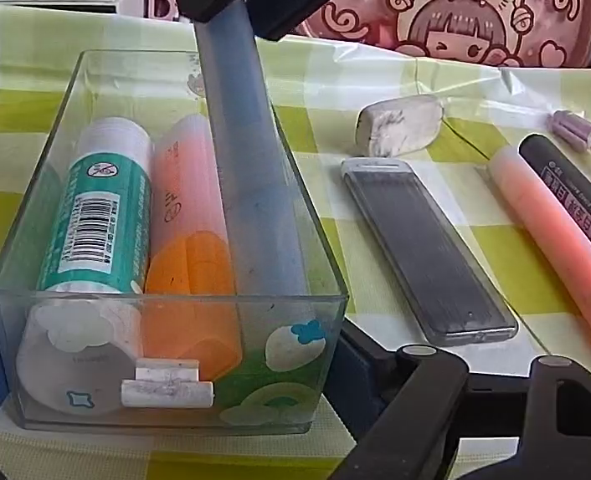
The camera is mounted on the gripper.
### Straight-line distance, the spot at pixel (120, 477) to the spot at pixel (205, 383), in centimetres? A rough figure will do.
3cm.

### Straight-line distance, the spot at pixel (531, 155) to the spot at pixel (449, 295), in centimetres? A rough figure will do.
12cm.

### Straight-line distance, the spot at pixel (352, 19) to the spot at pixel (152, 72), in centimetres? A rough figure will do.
14cm.

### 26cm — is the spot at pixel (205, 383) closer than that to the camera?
Yes.

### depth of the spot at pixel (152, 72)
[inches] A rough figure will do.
12in.

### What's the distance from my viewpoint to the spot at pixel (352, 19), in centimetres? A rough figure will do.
38cm.

